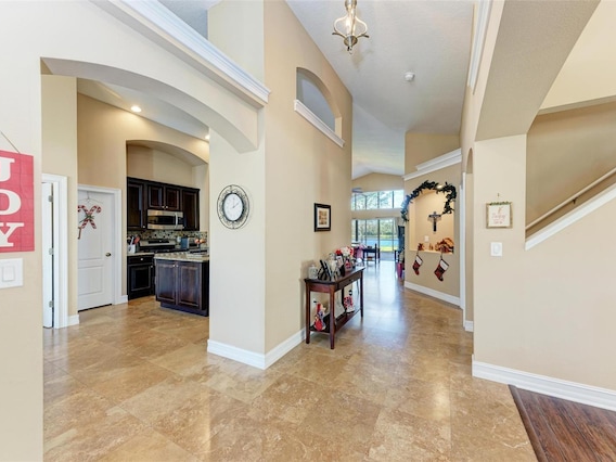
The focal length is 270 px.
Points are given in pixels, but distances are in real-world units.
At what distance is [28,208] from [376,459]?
2.27 m

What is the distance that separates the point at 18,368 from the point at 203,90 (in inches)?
79.0

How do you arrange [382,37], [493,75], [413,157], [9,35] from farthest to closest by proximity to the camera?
[413,157], [382,37], [493,75], [9,35]

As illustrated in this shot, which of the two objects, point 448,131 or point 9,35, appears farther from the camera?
point 448,131

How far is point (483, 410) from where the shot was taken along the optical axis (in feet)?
6.51

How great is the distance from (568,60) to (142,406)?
461 centimetres

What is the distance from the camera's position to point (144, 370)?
2720 millimetres

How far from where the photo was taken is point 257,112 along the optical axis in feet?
8.97

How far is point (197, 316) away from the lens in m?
4.44

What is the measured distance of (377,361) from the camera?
110 inches

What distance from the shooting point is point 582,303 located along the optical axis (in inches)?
81.7

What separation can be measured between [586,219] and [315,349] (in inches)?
111

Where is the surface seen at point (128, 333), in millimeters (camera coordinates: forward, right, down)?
(3699, -2369, 1361)

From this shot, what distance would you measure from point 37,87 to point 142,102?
14.2 feet

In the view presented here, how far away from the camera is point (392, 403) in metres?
2.10

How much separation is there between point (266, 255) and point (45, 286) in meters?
3.62

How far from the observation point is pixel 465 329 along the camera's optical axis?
11.8ft

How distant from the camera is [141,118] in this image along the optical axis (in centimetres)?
557

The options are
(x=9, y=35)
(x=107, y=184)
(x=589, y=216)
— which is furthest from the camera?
(x=107, y=184)

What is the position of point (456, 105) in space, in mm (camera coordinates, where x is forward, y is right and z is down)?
(4594, 2628, -2214)

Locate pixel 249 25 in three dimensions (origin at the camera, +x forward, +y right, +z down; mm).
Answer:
(2765, -581, -2093)

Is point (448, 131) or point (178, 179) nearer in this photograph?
point (448, 131)

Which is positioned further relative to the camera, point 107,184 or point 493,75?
point 107,184
